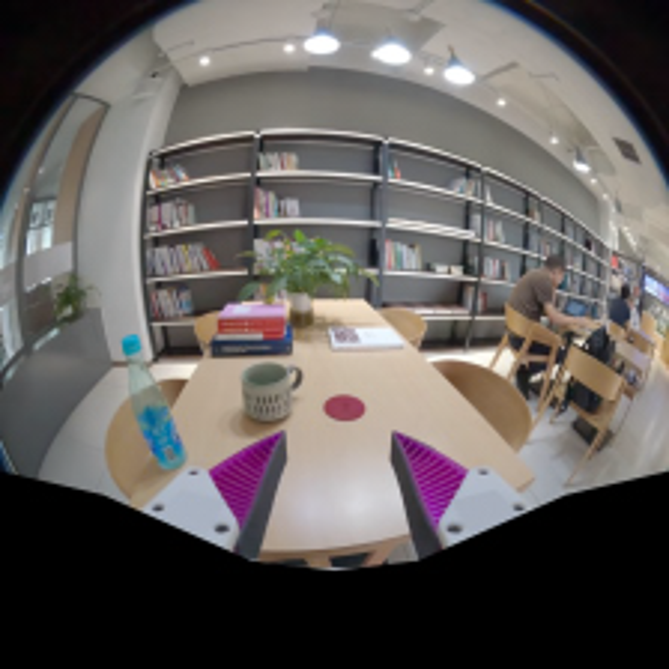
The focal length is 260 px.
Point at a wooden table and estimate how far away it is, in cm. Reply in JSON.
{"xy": [344, 479], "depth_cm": 36.2}
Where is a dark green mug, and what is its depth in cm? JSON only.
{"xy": [270, 389], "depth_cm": 45.3}
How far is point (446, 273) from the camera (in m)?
2.32
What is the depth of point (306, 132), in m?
1.66
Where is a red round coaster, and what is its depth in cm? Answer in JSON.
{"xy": [344, 410], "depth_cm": 53.2}
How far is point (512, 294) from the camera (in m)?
1.63
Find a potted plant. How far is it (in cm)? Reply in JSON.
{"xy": [300, 270], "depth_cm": 86.3}
